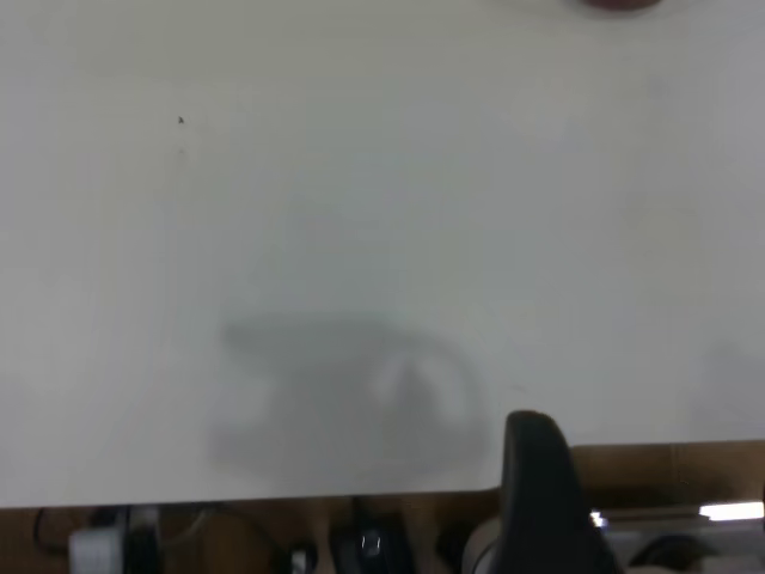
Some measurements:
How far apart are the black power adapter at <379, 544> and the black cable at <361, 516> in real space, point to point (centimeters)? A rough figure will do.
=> 6 cm.
